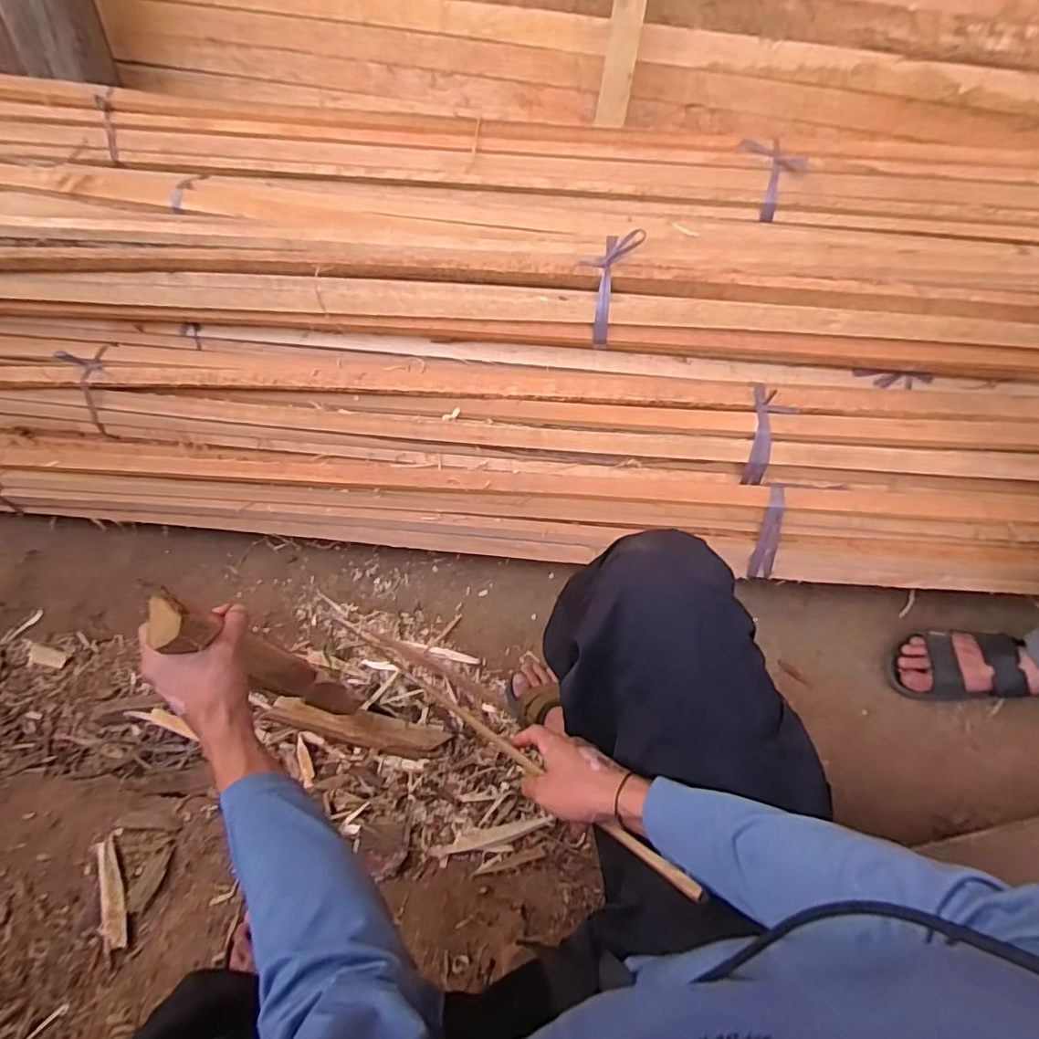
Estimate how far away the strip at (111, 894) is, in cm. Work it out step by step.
Edges: (108, 836), (115, 951)
Actual size ≈ 14.6 cm
Size in pixels = √((115 - 108)² + (951 - 836)²) = 115 px
Focal length ≈ 570 px
Depth = focal length × actual size / size in pixels = 570 × 14.6 / 115 = 72.4 cm
